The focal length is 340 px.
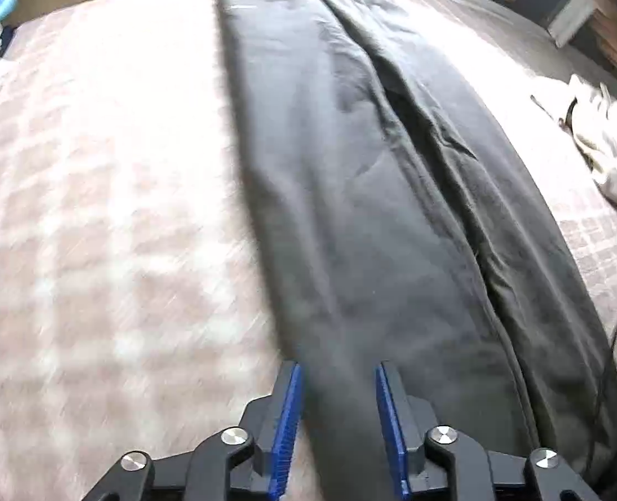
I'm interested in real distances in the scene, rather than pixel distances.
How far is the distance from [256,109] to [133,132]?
3.37 inches

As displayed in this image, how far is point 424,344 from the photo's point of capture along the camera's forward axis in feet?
0.51

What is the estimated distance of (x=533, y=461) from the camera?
55mm

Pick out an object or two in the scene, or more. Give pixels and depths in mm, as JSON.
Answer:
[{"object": "crumpled cream garment", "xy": [616, 155], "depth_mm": 291}, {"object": "pink checked cover", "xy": [68, 266], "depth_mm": 152}]

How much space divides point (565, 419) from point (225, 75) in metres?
0.34

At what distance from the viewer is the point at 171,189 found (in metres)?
0.18

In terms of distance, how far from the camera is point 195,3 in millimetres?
297

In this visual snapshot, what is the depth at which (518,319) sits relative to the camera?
17.2cm

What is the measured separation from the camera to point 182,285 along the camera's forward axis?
0.528 feet

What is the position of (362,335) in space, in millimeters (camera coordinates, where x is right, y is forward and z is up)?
(25, 156, -40)

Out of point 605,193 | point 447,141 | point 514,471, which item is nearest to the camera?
point 514,471

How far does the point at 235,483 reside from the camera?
0.06 meters

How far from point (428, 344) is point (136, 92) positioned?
0.853 feet

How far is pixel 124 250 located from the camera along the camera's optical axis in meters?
0.16

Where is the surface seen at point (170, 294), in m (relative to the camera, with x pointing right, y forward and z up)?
(-0.068, 0.158, -0.020)

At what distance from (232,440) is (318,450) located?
0.08 metres

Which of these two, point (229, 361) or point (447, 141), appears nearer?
point (229, 361)
